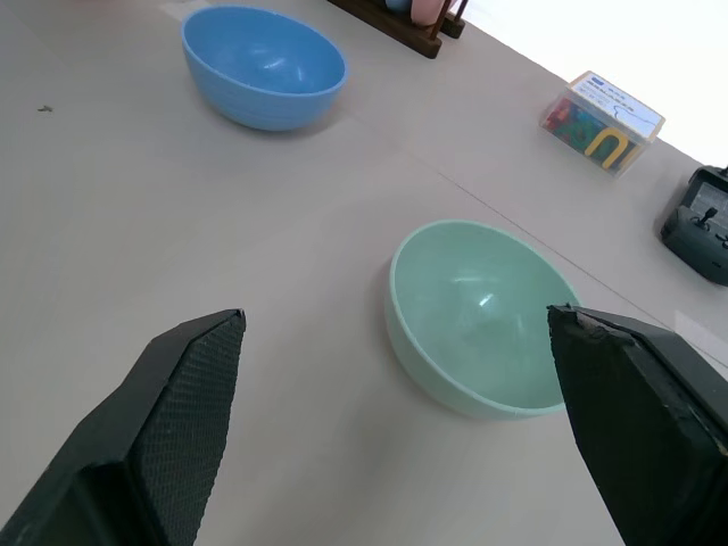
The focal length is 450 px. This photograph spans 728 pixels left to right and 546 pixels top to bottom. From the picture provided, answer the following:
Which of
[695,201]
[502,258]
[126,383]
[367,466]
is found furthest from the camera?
[695,201]

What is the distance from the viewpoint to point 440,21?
0.550m

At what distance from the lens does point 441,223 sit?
0.287m

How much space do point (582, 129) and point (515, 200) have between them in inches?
7.23

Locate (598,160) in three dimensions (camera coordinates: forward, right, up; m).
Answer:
(0.554, 0.301, 0.140)

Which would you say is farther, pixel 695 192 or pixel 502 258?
pixel 695 192

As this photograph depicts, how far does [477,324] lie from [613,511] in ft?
0.767

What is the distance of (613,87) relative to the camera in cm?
57.6

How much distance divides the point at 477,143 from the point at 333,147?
0.183 m

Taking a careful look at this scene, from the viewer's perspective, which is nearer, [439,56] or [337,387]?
[337,387]

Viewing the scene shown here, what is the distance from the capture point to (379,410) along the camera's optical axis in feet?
0.822

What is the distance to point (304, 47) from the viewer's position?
413 millimetres

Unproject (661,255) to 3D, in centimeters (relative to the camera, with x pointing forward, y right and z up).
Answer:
(47.7, 32.7, 1.9)

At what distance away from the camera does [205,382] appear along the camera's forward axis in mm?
78

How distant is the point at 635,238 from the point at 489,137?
193mm

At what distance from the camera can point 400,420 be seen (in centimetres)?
25.0

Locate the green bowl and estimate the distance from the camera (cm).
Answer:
(485, 314), 31.2 cm

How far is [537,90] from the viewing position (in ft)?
2.104
